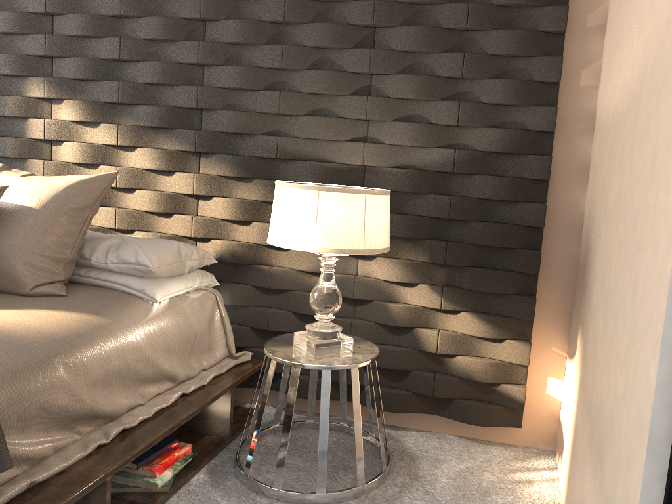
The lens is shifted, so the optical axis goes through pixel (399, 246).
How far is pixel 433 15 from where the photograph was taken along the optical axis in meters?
2.44

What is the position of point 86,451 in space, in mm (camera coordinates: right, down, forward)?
(-920, 603, 1694)

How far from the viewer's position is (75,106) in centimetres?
276

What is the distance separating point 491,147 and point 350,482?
144cm

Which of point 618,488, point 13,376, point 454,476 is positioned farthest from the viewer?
point 454,476

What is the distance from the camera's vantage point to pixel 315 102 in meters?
2.57

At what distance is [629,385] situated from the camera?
1266 millimetres

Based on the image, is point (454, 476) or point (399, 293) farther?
point (399, 293)

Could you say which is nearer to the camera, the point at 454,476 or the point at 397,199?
the point at 454,476

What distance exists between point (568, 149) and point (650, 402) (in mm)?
1566

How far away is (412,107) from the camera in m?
2.50

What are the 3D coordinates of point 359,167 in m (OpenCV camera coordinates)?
(-0.18, -0.35, 2.57)

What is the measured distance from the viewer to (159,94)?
8.90ft

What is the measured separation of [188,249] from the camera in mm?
2546

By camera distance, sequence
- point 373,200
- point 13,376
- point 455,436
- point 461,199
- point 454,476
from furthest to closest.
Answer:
point 455,436 > point 461,199 > point 454,476 > point 373,200 > point 13,376

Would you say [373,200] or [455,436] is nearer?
[373,200]

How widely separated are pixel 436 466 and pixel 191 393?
3.34ft

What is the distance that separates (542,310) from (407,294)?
60cm

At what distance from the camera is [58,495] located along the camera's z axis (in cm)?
150

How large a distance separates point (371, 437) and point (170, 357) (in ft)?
2.97

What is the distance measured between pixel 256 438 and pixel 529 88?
1735mm

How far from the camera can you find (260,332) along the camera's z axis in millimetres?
2736

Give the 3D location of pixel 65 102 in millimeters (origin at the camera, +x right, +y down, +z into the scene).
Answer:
(-1614, -697, 2789)
